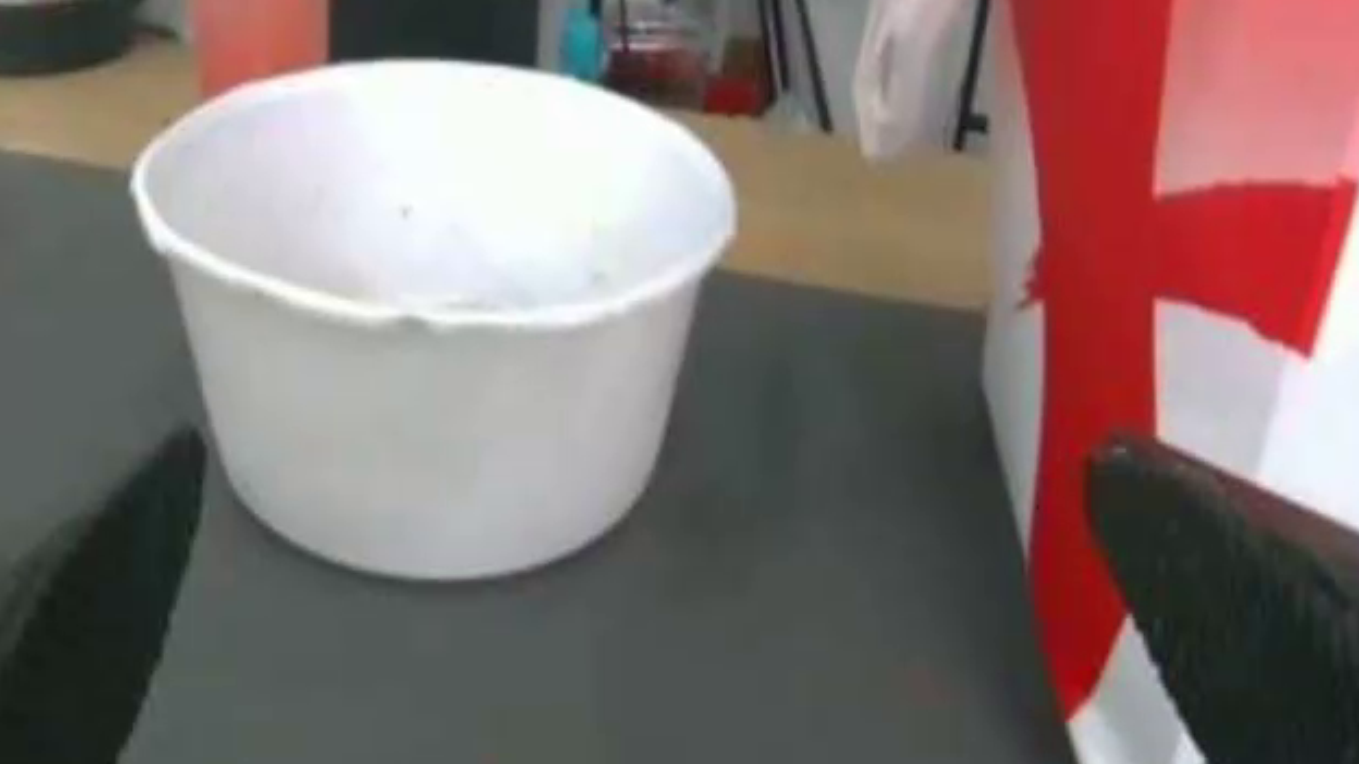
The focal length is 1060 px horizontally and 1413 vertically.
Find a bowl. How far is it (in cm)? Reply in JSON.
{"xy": [438, 262], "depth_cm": 54.0}
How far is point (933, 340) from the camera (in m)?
0.569
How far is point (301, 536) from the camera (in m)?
0.393
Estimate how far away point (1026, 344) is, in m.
0.355
